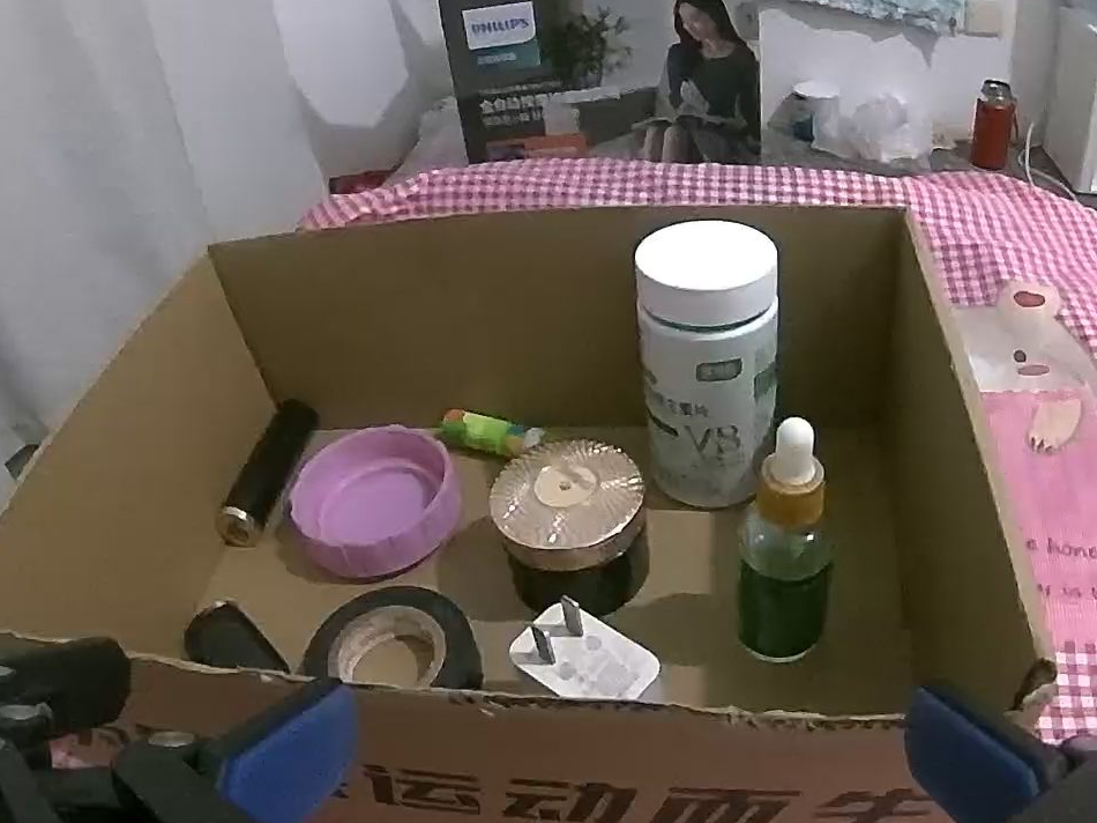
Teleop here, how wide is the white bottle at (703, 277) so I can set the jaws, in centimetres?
roughly 5.3 centimetres
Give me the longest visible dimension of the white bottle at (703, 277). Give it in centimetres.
roughly 12.0 centimetres
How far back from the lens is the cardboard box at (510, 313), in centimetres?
roughly 37.3 centimetres
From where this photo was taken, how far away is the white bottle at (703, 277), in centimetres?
roughly 31.0 centimetres
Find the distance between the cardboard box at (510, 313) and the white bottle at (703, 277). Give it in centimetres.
roughly 10.2 centimetres
